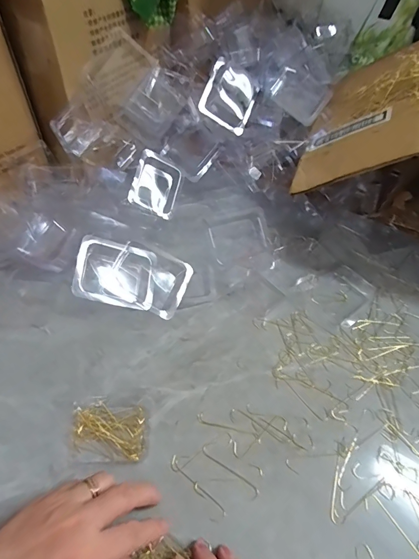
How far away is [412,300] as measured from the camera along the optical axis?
1.554ft

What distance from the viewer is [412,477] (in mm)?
329

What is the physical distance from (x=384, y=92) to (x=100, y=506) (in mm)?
606

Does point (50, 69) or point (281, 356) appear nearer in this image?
point (281, 356)

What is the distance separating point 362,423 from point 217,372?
15.9 centimetres

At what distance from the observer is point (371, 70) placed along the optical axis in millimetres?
584

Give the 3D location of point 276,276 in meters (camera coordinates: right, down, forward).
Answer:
(0.094, -0.005, 0.486)

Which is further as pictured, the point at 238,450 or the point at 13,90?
the point at 13,90

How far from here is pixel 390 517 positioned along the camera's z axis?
307 millimetres

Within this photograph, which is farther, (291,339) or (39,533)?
(291,339)

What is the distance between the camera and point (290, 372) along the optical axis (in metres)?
0.392

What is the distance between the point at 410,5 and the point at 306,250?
0.497 metres

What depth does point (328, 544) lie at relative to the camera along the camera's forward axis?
0.958ft

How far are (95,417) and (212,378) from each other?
0.411ft

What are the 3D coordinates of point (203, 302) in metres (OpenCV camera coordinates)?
(-0.008, 0.029, 0.449)

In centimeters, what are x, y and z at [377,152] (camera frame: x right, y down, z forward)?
(20.3, -15.2, 41.8)

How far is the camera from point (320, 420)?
358mm

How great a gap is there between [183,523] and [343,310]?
30.0 cm

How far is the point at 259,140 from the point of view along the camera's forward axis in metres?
0.583

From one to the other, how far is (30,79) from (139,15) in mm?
191

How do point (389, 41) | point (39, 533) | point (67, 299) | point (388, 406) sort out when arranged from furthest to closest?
point (389, 41), point (67, 299), point (388, 406), point (39, 533)

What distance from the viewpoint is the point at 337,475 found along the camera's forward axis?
1.071 ft

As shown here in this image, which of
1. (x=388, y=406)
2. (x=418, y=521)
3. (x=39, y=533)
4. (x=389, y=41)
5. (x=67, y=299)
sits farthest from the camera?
(x=389, y=41)
